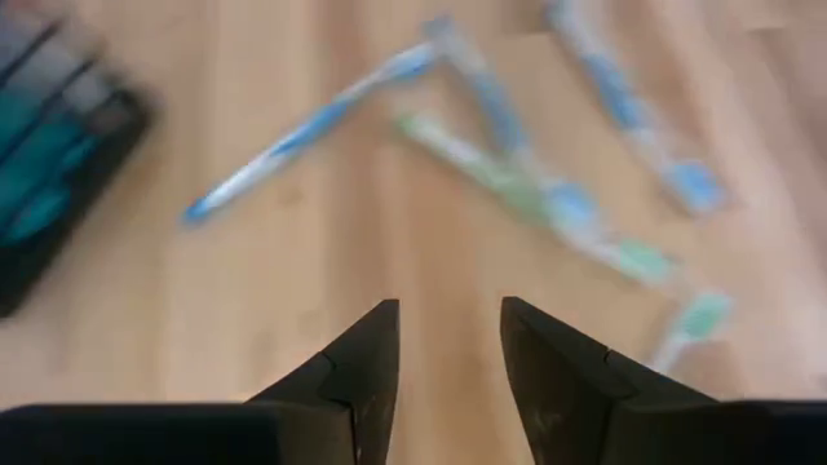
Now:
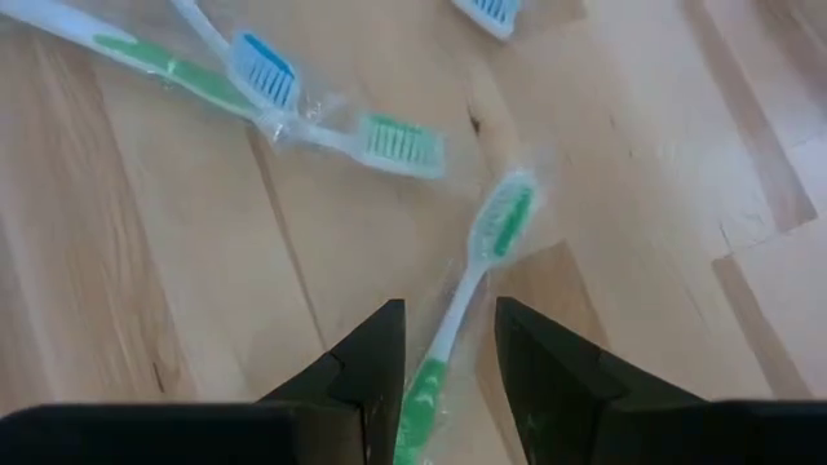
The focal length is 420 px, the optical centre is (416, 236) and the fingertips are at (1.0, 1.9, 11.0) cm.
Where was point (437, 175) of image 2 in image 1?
[659, 282]
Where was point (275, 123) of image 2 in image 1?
[575, 233]
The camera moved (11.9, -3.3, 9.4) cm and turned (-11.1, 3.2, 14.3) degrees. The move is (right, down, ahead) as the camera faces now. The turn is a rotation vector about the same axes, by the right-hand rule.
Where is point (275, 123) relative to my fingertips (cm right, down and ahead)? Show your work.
In image 1: (575, 233)
Lens distortion: small
With the camera's turn undone = (575, 233) rotated by (11.1, -3.2, -14.3) degrees = (537, 115)
Disparity in x = 537 − 275 = 262 px
Pixels from centre = 537 − 416 = 121 px
Depth = (focal length × move right − pixels from centre × move ahead) / disparity = (420 × 11.9 − 121 × 9.4) / 262 = (4998 − 1137.4) / 262 = 3860.6 / 262 = 14.7 cm
Right of the camera = (x − centre x) × depth / focal length = (275 − 416) × 14.7 / 420 = -4.9 cm
Down from the camera = (y − centre y) × depth / focal length = (123 − 236) × 14.7 / 420 = -4.0 cm
From the fingertips = (right, down, depth) − fingertips = (-4.9, -4.0, 14.7) − (1.0, 1.9, 11.0) = (-5.9, -5.9, 3.7) cm
Would closing now pinch that exact spot? no
